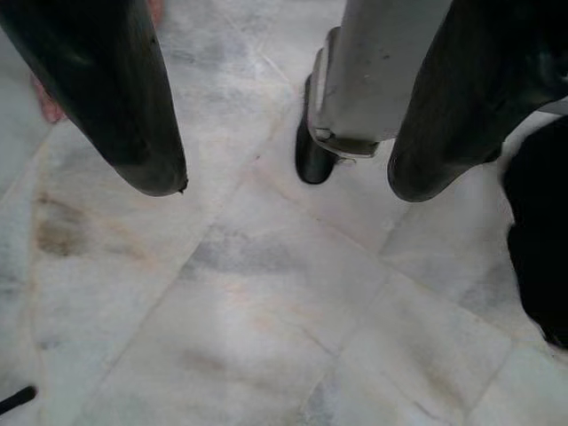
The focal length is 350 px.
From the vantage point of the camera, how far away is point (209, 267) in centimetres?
62.3

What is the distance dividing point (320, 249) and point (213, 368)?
286mm

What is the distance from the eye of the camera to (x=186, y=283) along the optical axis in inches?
24.53

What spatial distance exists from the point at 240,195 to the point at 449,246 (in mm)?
387

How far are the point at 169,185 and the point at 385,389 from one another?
65.7cm

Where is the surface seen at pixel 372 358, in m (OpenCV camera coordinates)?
(0.157, 0.248, 0.632)

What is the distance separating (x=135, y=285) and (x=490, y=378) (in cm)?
65.9

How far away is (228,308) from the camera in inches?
24.67

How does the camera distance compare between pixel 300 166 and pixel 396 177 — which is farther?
pixel 300 166

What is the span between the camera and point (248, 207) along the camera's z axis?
2.029 ft

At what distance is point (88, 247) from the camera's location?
603 millimetres

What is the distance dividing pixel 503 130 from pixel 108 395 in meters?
0.740

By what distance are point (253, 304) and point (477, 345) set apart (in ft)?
1.349

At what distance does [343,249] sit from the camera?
627mm

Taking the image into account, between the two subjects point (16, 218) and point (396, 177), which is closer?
point (396, 177)

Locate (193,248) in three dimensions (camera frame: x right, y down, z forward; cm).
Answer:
(-15.7, 5.0, 61.6)

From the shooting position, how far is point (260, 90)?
60.6 centimetres

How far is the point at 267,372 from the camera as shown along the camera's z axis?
63.0cm

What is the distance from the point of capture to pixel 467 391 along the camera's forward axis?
63.7 centimetres

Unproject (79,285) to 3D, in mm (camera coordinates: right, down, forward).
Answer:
(-361, 116, 619)
